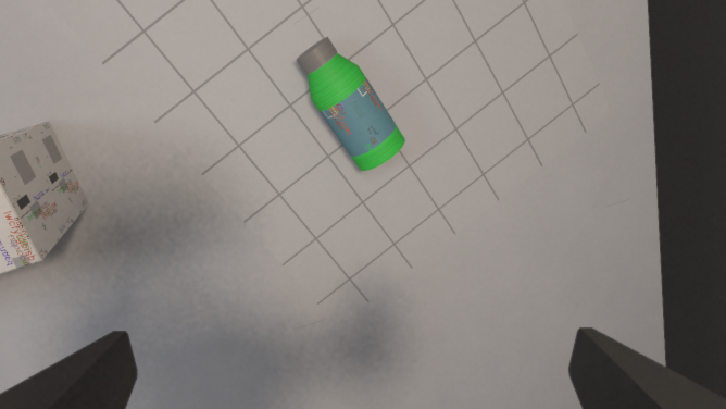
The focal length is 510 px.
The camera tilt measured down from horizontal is 67°.
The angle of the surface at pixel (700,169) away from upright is 0°.
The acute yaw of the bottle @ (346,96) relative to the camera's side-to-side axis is 56°.
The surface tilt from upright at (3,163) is 0°.
